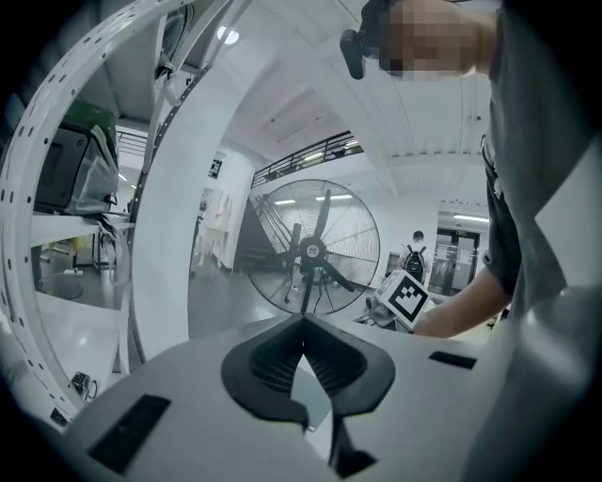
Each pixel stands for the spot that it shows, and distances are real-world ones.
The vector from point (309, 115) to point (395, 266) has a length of 4212 mm.
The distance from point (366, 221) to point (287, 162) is 4590 mm.
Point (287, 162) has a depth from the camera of 4488 mm.
